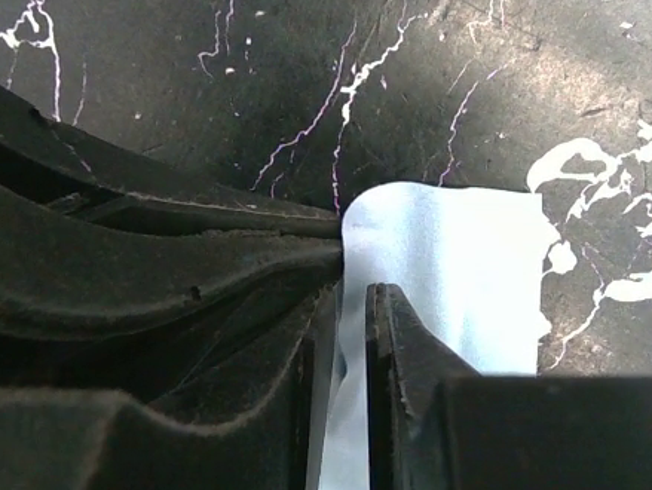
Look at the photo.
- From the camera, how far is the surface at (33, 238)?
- Close to 66 mm.
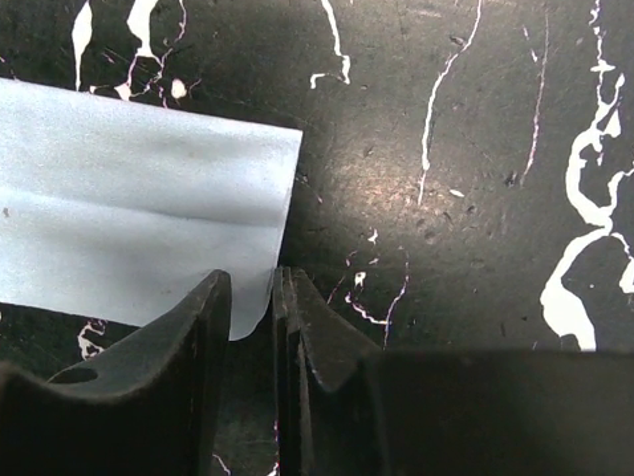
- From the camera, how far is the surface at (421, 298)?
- Close to 158 mm.
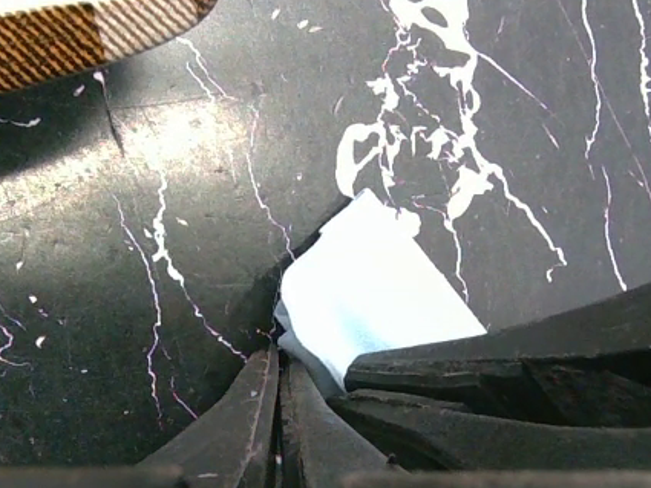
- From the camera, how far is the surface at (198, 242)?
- Close to 142 mm.
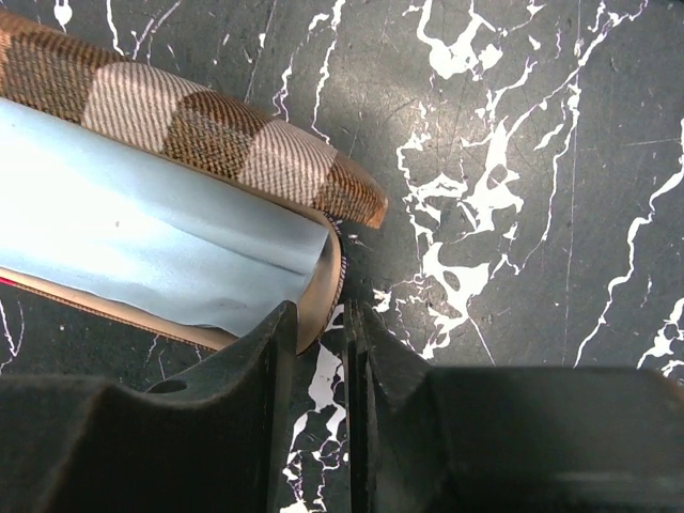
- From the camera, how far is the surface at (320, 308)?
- Close to 155 mm.
